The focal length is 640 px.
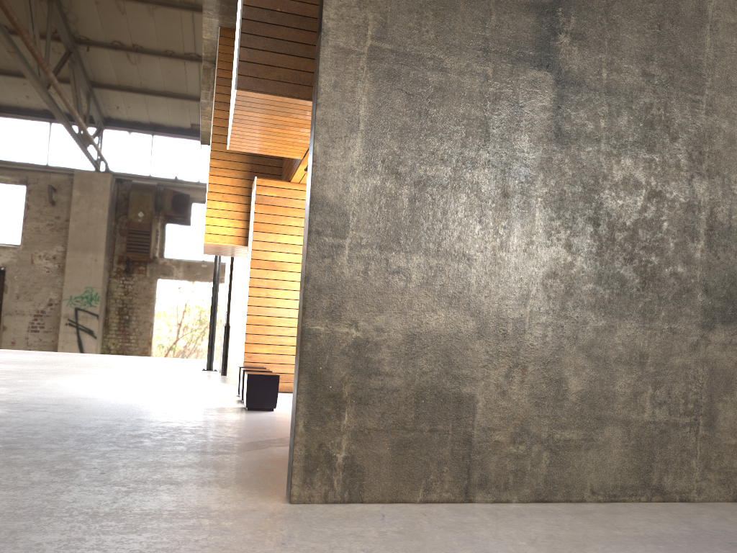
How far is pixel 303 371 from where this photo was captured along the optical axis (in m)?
3.09

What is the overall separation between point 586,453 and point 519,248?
117 cm

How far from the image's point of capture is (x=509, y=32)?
3.44 meters

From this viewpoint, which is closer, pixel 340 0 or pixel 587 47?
pixel 340 0

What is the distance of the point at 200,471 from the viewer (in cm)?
363

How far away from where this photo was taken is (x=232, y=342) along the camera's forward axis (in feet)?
42.7

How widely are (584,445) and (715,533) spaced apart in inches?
28.5

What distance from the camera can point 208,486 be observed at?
330 centimetres

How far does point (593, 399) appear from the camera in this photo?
3481 mm

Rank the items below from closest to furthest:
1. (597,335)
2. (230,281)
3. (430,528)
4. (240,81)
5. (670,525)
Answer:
(430,528)
(670,525)
(597,335)
(240,81)
(230,281)

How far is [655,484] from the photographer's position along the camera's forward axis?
356 centimetres

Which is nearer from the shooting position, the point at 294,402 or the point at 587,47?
the point at 294,402

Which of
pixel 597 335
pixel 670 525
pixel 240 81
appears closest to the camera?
pixel 670 525

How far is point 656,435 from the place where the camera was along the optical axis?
3.57 m

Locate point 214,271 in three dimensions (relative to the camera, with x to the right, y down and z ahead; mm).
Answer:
(-3320, -790, 13772)

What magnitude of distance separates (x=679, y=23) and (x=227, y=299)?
9869 mm

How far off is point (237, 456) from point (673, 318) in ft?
9.16

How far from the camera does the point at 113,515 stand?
2.69m

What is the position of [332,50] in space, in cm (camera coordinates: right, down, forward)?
(-18, -129, 318)

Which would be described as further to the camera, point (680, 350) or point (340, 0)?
point (680, 350)

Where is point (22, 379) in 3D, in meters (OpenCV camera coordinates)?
(-4.76, 0.98, 8.77)

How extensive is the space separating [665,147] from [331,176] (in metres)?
1.97

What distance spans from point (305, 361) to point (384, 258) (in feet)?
2.13
